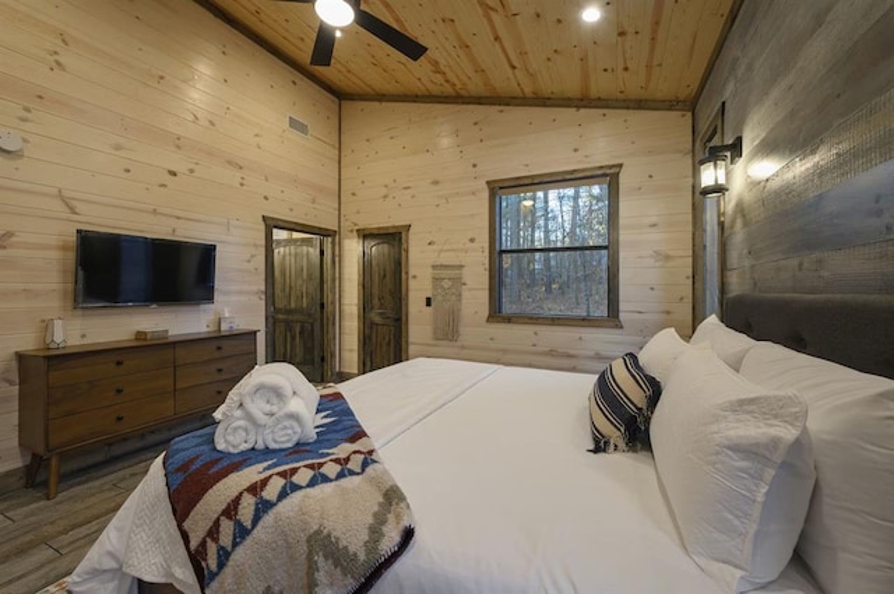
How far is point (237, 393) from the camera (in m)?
1.320
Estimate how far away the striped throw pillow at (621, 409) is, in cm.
142.8
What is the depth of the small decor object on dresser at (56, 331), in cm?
258.4
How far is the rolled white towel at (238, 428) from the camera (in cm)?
127.2
